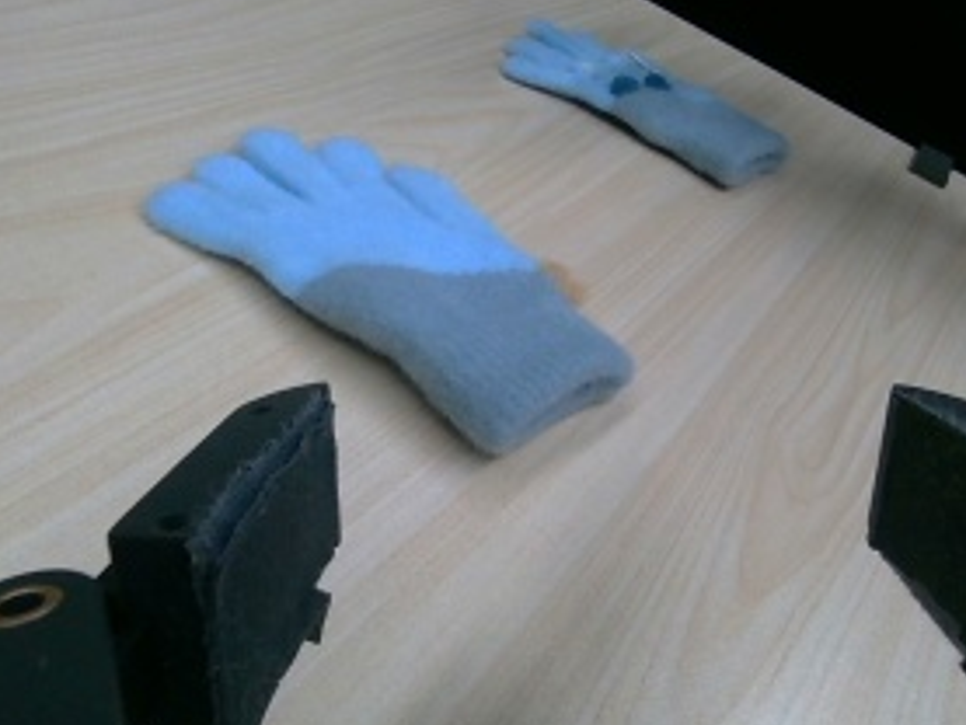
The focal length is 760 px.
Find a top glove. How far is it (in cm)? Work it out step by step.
Location: (563, 60)
Opposite edges: (516, 37), (777, 169)
Size in the image = sqrt((777 - 516)**2 + (169 - 37)**2) = 292 px
Physical size ~ 13.6 cm
Distance = focal length * physical size / size in the image = 760 * 13.6 / 292 = 35.4 cm
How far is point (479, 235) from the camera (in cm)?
22.8
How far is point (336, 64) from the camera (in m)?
0.296
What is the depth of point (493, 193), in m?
0.265
